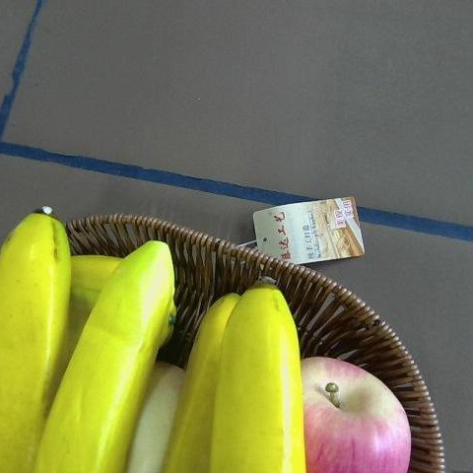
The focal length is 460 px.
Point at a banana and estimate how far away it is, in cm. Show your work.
Pixel: (257, 418)
Endpoints: (218, 377), (300, 377)
Apparent size = 300 - 218 = 82 px
Actual size ≈ 3.7 cm
Distance = focal length × actual size / apparent size = 460 × 3.7 / 82 = 20.8 cm
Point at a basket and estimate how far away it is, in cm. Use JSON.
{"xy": [338, 327], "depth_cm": 28.2}
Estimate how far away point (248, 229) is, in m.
0.327
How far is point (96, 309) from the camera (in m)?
0.224
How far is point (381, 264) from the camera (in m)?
0.309
